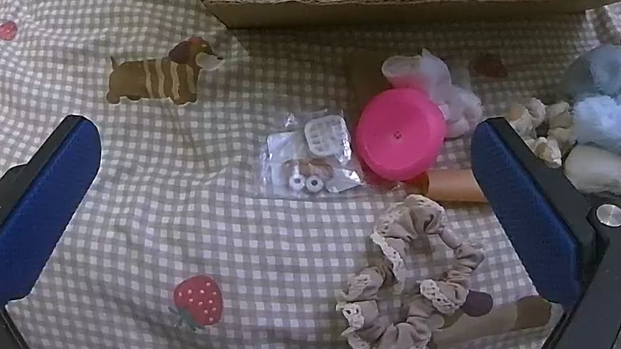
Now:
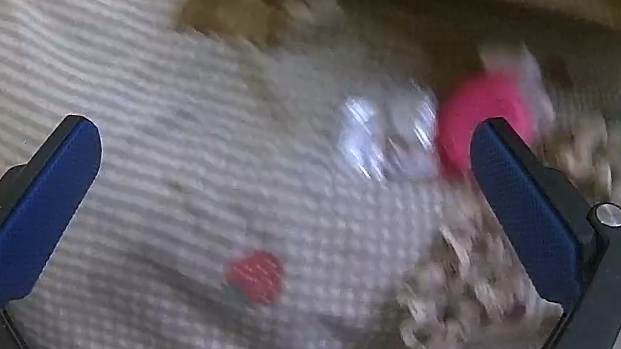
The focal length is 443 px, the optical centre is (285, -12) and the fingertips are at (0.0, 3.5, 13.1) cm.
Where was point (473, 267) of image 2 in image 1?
[421, 268]
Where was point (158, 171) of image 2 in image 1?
[104, 218]
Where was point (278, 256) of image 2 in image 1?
[215, 279]
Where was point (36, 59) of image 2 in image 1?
[1, 142]
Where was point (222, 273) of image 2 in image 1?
[169, 299]
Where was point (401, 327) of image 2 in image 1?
[345, 332]
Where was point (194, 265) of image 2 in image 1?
[144, 295]
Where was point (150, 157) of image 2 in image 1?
[97, 208]
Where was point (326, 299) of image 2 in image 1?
[267, 313]
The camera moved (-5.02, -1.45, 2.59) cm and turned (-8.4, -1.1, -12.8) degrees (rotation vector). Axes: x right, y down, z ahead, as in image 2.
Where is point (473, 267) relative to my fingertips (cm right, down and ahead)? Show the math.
Match in image 1: (421, 268)
Lens distortion: too large to triangulate
Depth ~ 16.5 cm
Right of the camera ~ 8.9 cm
Down from the camera ~ 13.2 cm
From the fingertips = (right, down, depth) - fingertips = (8.9, 13.2, 16.5) - (0.0, 3.5, 13.1) = (8.9, 9.7, 3.4) cm
Between the fingers? no
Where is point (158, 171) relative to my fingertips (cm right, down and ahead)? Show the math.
Match in image 1: (104, 218)
Lens distortion: too large to triangulate
Depth ~ 17.0 cm
Right of the camera ~ -5.3 cm
Down from the camera ~ 7.7 cm
From the fingertips = (right, down, depth) - fingertips = (-5.3, 7.7, 17.0) - (0.0, 3.5, 13.1) = (-5.3, 4.2, 3.9) cm
Between the fingers? no
